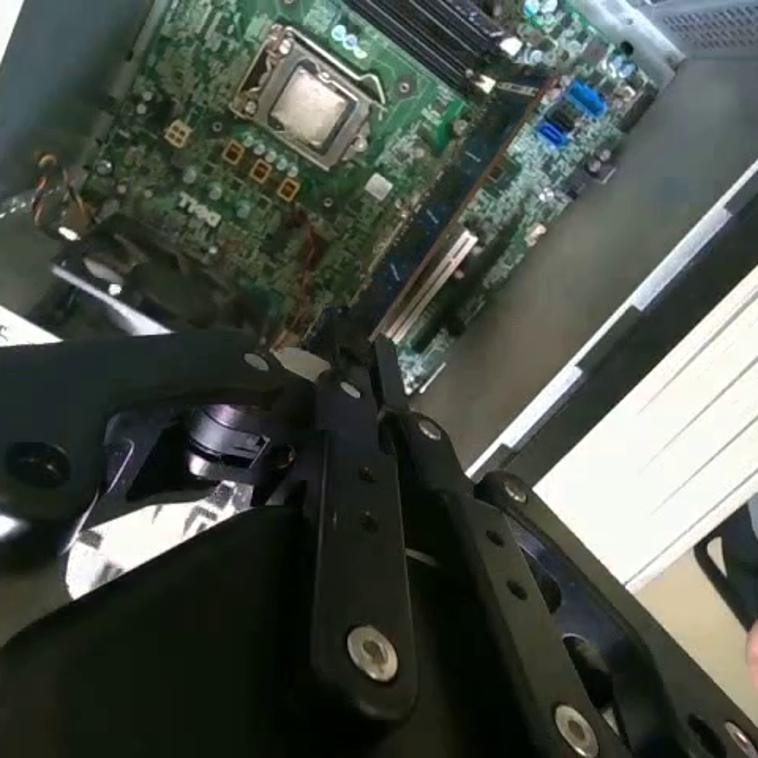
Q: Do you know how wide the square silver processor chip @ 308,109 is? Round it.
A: About 4 cm
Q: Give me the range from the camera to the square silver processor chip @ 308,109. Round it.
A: About 34 cm
